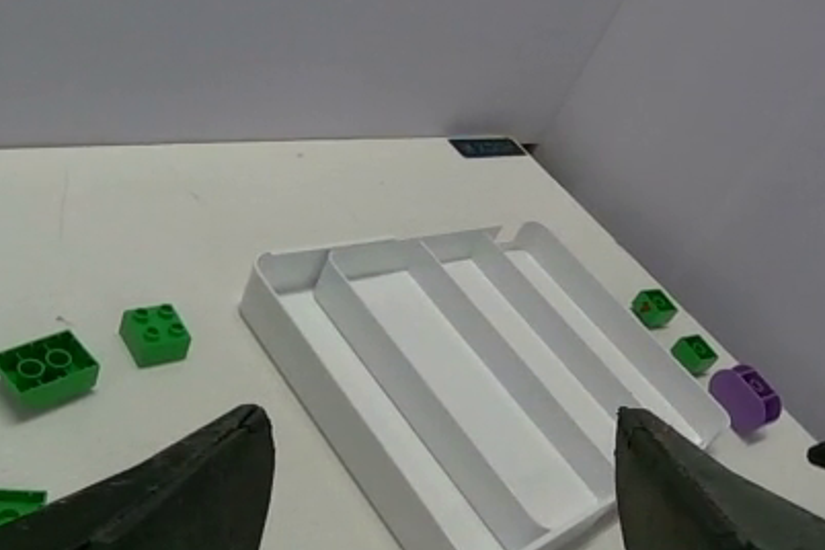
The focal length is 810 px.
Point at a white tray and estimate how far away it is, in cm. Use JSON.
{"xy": [464, 366], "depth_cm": 62.9}
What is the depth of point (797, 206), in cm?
82.1
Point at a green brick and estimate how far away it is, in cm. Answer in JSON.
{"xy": [655, 310], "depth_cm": 79.3}
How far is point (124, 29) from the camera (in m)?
0.57
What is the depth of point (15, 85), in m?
0.55
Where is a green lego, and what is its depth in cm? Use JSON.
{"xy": [152, 331], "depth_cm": 49.6}
